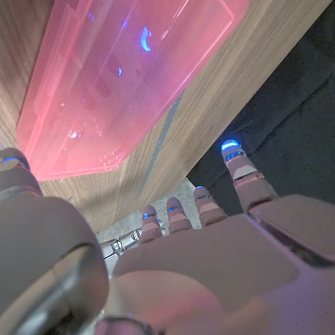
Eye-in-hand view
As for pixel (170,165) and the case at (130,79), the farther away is pixel (170,165).
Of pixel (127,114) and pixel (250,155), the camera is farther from pixel (250,155).
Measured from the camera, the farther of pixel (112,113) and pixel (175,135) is pixel (175,135).
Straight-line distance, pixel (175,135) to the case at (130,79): 0.23 m.
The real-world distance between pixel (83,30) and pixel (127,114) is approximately 0.15 m.
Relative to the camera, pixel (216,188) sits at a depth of 0.97 m.
